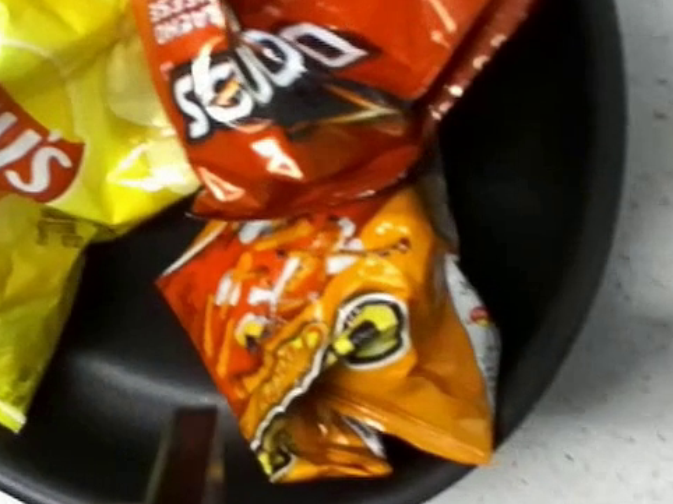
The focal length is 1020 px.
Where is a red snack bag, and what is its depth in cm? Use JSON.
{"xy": [316, 53], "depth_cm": 25.0}
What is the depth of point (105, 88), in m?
0.300
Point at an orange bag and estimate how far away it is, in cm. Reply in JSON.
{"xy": [328, 307], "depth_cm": 27.6}
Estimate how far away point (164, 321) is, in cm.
36.7
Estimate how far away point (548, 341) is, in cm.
27.3
